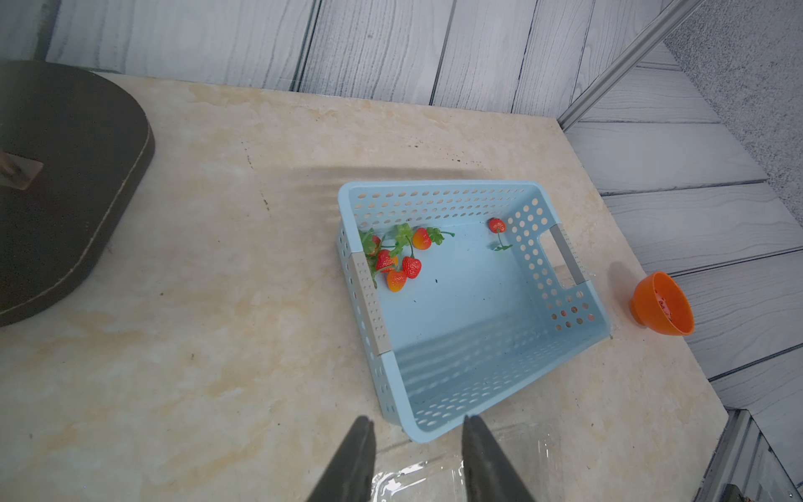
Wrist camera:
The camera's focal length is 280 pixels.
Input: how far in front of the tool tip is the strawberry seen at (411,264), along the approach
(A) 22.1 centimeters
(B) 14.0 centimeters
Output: A
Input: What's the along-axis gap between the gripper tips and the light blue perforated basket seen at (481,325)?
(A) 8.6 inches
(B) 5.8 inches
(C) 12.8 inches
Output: A
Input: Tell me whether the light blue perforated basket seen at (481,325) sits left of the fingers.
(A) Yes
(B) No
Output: B
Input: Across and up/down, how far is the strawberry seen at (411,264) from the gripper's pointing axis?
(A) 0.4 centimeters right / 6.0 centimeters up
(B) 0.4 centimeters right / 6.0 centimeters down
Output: B
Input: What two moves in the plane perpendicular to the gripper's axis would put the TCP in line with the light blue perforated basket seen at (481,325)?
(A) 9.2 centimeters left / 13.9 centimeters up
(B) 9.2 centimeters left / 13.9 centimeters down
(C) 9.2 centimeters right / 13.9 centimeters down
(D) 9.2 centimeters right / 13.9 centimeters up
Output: C
